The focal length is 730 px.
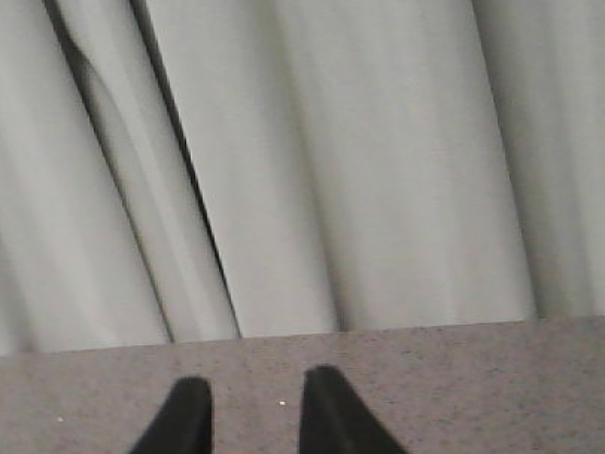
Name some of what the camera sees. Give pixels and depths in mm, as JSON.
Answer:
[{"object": "curtain", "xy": [298, 110], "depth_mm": 626}]

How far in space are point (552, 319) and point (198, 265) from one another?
0.307 m

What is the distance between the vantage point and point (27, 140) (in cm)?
66.9

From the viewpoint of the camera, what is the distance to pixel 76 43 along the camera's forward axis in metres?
0.639

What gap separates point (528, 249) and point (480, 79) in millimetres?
147

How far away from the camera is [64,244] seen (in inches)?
27.87

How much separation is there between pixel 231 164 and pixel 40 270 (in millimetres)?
263

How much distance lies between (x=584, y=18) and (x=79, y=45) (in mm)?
409

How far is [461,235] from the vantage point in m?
0.606

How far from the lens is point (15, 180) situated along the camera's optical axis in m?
0.713

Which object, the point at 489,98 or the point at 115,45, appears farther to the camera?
the point at 115,45

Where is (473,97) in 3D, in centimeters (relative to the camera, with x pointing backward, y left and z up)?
(-56.7, -13.0, 9.9)

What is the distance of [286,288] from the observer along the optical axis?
0.660 m

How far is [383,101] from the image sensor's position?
1.959 ft

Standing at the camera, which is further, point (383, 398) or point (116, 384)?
point (116, 384)

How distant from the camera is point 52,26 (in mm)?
642

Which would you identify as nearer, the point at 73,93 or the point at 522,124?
the point at 522,124

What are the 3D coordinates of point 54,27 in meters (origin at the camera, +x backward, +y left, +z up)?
(-0.644, 0.222, 0.179)
